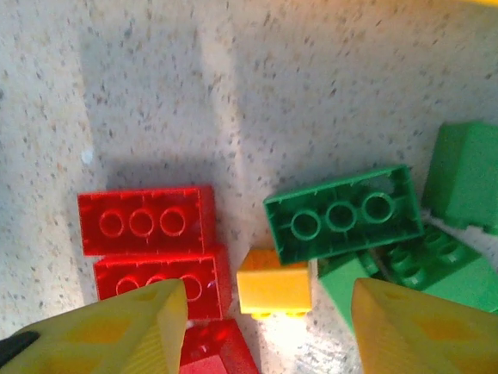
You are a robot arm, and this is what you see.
What displacement of the green brick at (x=344, y=214), in camera-frame left/right, up/down and forward/back, would make it coincide with the small yellow brick at (x=275, y=282)?
[a] left by 3.1cm; down by 2.9cm; back by 0.5cm
[b] right by 3.1cm; up by 2.9cm; back by 0.5cm
[c] left by 3.1cm; up by 2.9cm; back by 0.5cm
[d] right by 3.1cm; down by 2.9cm; back by 0.5cm
a
Looking at the gripper camera image, is the small yellow brick at (x=275, y=282) wider than 2cm?
[a] No
[b] Yes
b
